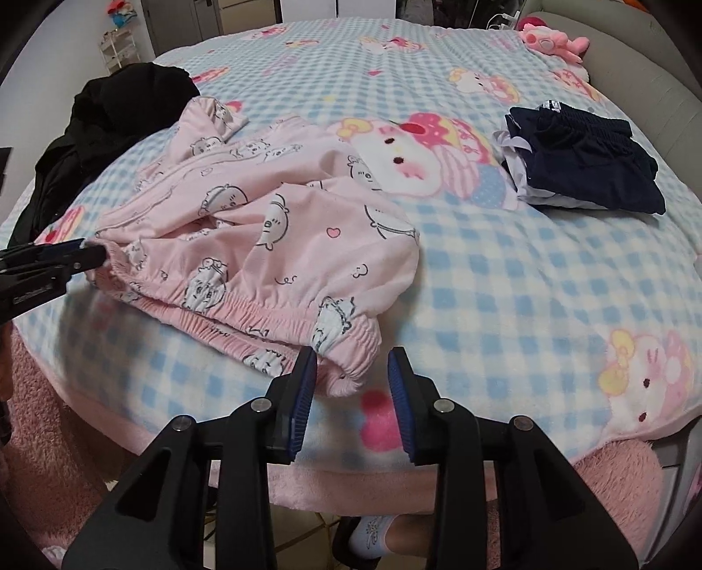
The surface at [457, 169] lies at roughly 24.3 cm from the camera.
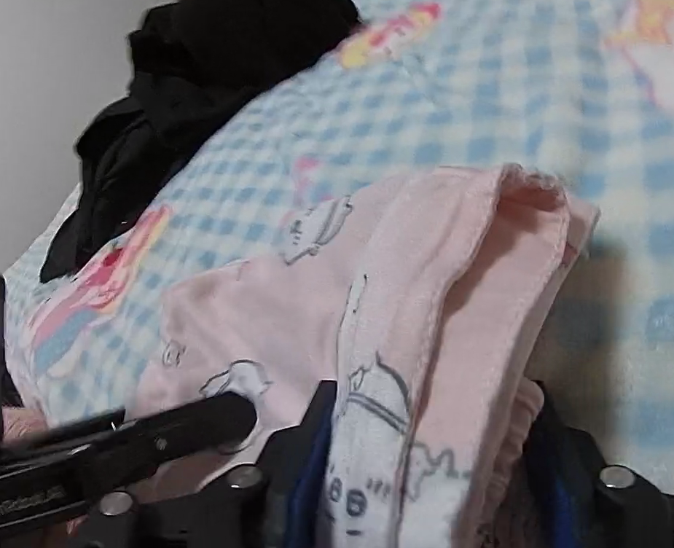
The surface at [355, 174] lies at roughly 22.8 cm from the camera.
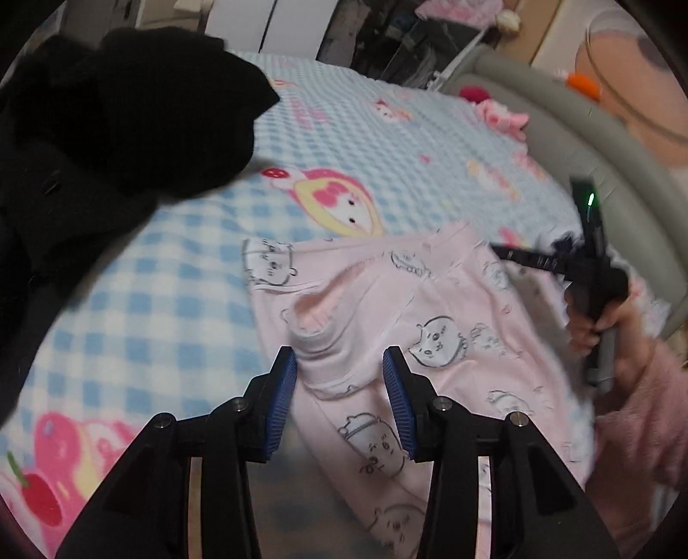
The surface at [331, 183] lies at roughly 27.3 cm from the camera.
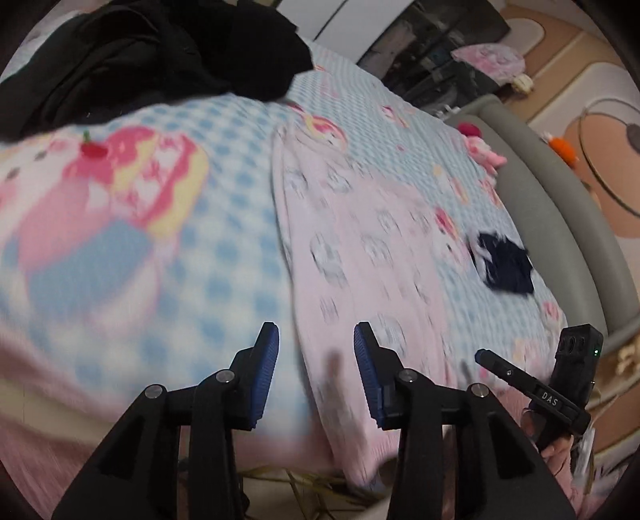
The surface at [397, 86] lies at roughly 157.5 cm from the camera.
